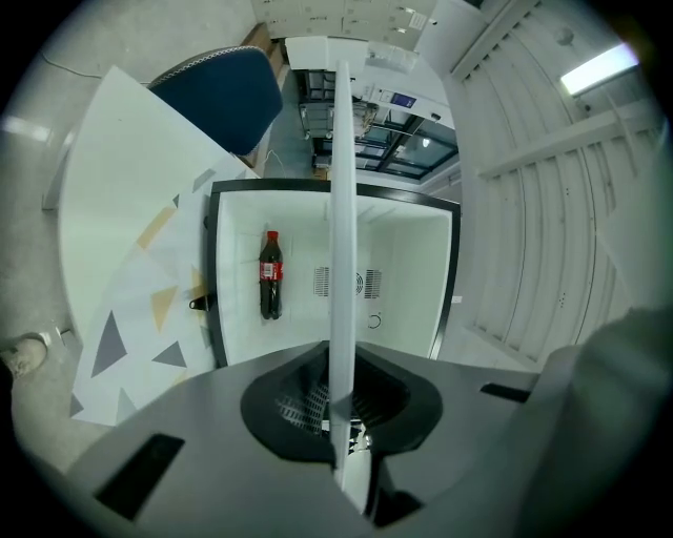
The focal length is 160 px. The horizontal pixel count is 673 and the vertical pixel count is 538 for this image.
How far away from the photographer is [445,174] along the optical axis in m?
3.804

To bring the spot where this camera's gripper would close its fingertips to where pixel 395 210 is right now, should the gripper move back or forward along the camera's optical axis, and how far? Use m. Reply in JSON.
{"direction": "forward", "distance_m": 0.152}

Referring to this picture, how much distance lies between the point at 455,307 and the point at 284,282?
212.0 cm

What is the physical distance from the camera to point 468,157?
1.340 m

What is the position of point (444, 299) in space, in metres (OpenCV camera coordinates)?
(0.204, 0.061, 0.261)

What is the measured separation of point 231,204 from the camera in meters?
0.233

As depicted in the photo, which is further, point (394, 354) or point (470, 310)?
point (470, 310)

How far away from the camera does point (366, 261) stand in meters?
0.448

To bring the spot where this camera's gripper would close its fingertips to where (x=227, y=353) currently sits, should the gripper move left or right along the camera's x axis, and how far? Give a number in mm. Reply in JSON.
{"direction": "left", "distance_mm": 215}

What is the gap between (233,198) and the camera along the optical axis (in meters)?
0.227

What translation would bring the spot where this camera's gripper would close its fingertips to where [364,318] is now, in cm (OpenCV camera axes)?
(8.1, 10.5, 35.8)

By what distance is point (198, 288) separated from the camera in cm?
23.3

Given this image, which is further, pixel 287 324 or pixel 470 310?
pixel 470 310

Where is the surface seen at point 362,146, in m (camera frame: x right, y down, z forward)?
(0.728, -3.275, 3.667)

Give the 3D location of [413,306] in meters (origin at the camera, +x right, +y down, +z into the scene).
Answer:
(0.180, 0.090, 0.338)

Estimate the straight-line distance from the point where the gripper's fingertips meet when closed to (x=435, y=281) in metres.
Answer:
0.249

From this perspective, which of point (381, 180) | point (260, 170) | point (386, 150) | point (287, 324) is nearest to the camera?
point (287, 324)

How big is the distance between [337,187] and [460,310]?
226.7 cm

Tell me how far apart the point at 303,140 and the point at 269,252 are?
134.28 inches

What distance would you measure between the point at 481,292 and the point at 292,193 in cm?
217.5

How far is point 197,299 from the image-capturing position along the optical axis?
213 millimetres

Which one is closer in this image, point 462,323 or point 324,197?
point 324,197

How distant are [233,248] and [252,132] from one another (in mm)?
465

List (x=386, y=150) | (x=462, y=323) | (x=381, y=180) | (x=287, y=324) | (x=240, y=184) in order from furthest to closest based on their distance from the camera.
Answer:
(x=381, y=180) > (x=386, y=150) > (x=462, y=323) > (x=287, y=324) > (x=240, y=184)

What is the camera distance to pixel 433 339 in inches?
10.66

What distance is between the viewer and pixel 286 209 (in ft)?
1.008

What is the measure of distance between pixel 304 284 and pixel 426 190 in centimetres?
615.3
